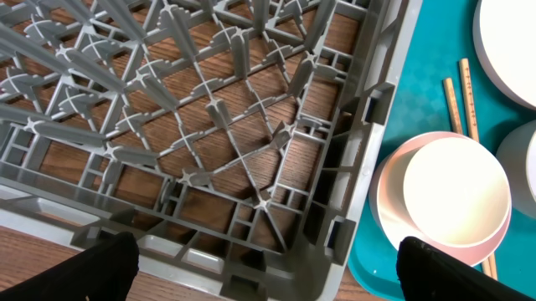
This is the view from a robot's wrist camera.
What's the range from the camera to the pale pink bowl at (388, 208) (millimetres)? 228 mm
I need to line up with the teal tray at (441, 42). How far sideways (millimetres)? 187 mm right
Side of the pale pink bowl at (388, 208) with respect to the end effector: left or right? Right
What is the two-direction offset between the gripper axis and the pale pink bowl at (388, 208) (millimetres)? 101 mm right / 71 mm down
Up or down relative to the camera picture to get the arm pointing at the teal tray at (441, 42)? Up
